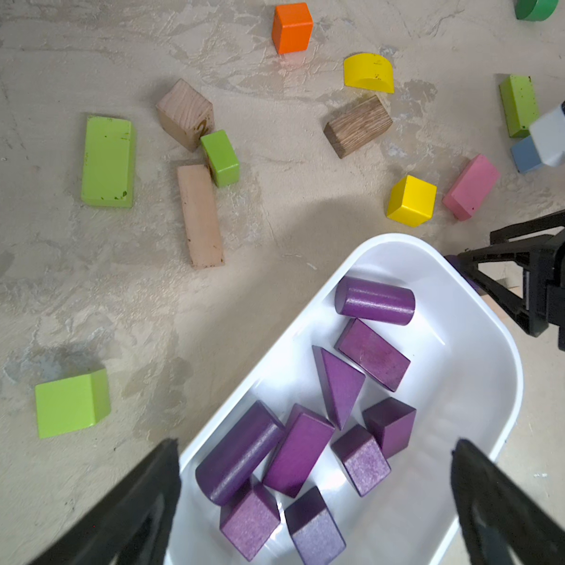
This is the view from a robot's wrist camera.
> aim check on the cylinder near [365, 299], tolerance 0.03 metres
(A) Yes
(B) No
B
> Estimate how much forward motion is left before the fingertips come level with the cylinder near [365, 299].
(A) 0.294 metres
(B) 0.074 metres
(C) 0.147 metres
C
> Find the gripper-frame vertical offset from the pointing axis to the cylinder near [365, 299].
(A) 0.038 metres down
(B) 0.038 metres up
A
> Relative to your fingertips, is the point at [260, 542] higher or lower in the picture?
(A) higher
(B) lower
B
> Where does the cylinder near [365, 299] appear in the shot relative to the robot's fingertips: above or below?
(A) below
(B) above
B
